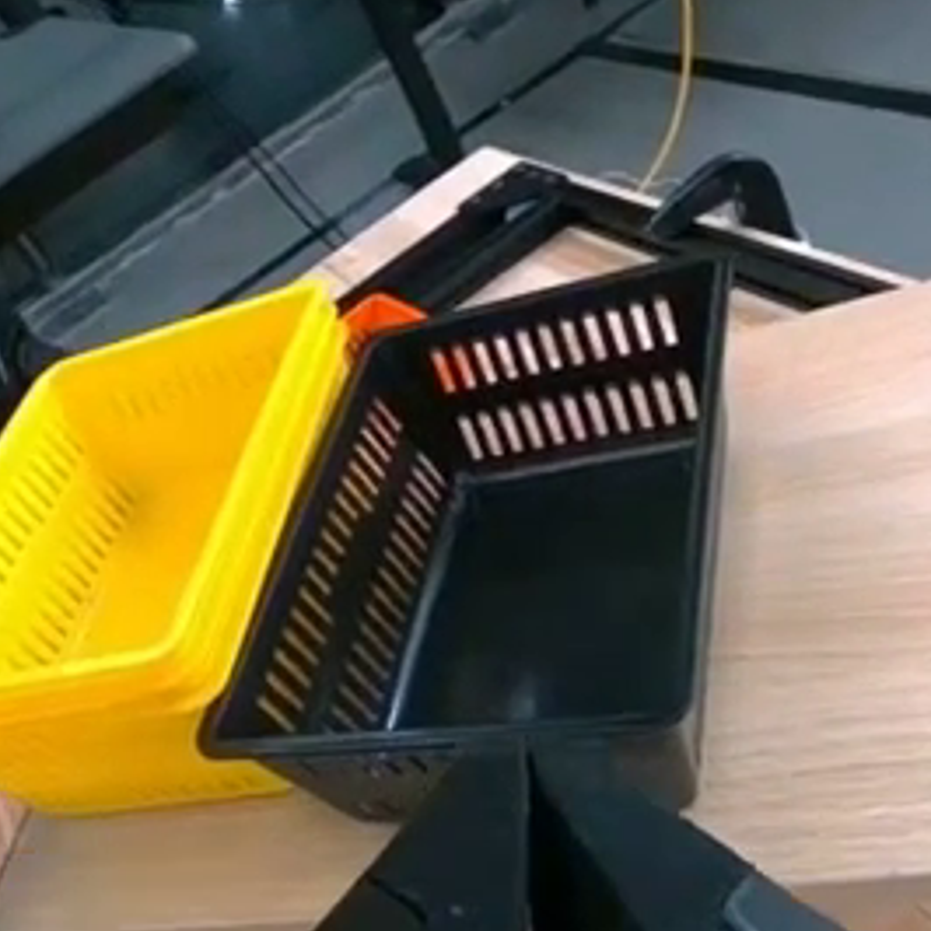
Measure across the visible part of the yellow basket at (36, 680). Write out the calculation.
Physical size ≈ 15.6 cm
Edge pixels: (47, 810), (119, 343)
Size in pixels = sqrt((119 - 47)^2 + (810 - 343)^2) = 473 px
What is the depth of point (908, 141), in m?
2.372
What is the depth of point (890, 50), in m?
2.671
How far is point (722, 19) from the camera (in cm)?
321.9
